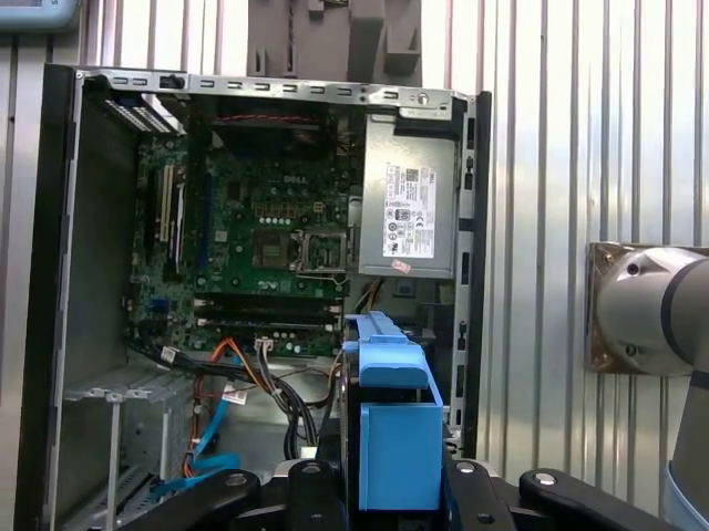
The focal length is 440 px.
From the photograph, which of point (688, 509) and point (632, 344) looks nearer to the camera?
point (688, 509)

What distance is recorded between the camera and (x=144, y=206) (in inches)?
19.61

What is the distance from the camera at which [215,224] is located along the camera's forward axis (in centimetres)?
50.3

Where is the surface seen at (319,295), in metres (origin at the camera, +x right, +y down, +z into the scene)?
(-0.037, 0.029, 0.502)

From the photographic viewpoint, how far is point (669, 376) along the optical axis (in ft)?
1.683

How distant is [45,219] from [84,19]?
1.089ft

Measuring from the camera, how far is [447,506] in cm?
10.5

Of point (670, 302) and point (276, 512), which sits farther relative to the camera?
point (670, 302)

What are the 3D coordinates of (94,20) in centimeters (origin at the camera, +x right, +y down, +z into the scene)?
(-31.0, -30.2, 52.4)

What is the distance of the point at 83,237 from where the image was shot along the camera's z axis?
0.376m

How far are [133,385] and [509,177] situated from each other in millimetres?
467

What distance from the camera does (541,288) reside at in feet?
1.756

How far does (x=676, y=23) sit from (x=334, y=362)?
60.1 centimetres

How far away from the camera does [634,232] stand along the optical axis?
54.0 centimetres

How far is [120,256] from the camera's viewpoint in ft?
1.538

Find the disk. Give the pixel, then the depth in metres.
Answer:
(393,430), 0.108 metres

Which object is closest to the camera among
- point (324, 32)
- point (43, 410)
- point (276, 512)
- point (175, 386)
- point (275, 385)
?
point (276, 512)

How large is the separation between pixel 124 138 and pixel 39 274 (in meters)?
0.198
